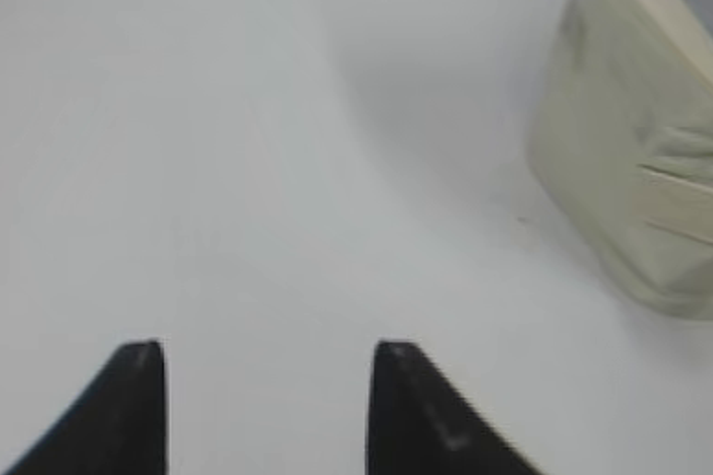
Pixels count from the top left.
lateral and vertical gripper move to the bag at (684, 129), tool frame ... Right: 17.4 cm, down: 4.7 cm.
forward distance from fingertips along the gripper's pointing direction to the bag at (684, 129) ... 25.3 cm.
